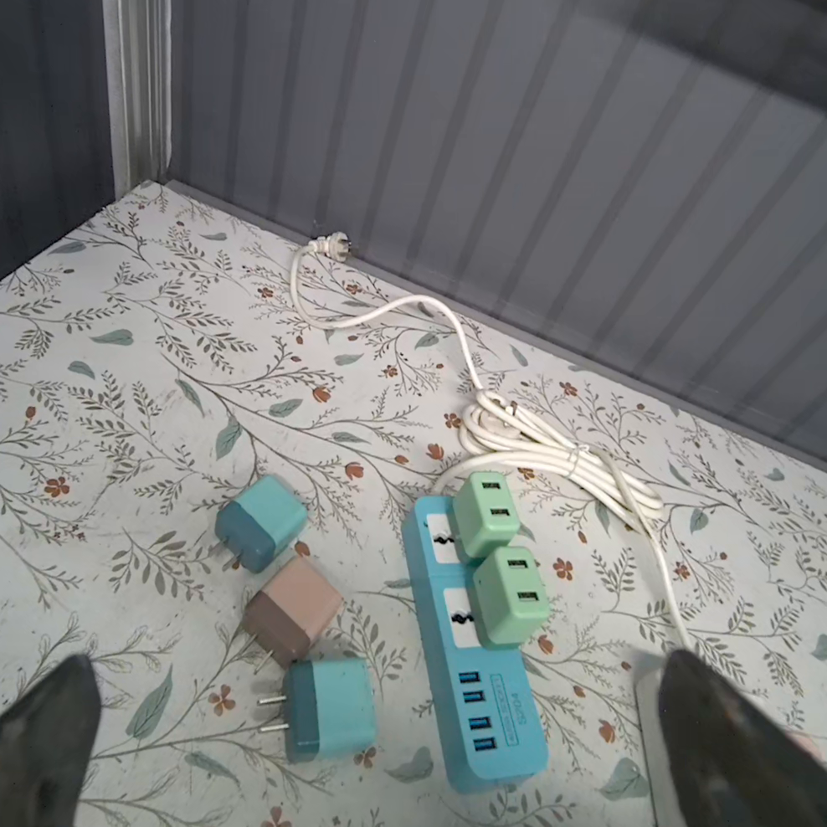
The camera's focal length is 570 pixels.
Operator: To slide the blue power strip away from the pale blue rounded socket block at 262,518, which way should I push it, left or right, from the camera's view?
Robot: right
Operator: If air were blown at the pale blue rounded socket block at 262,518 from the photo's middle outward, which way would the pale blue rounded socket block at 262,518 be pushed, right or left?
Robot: left
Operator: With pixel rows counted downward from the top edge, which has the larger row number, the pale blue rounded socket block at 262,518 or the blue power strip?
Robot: the blue power strip
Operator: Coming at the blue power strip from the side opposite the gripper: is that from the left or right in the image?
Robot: right
